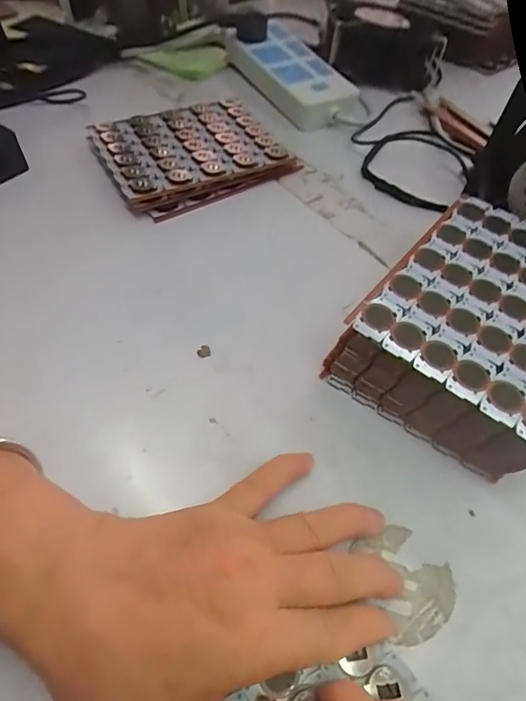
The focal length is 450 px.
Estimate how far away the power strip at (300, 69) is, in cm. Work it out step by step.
Edge pixels: (232, 37), (326, 125)
Real size ≈ 13.8 cm
Size in pixels = √((326 − 232)² + (125 − 37)²) = 129 px
Depth = focal length × real size ÷ size in pixels = 450 × 13.8 ÷ 129 = 48.1 cm
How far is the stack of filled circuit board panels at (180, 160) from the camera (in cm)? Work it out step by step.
Edge pixels: (87, 127), (299, 166)
Real size ≈ 19.2 cm
Size in pixels = √((299 − 87)² + (166 − 127)²) = 216 px
Depth = focal length × real size ÷ size in pixels = 450 × 19.2 ÷ 216 = 40.0 cm
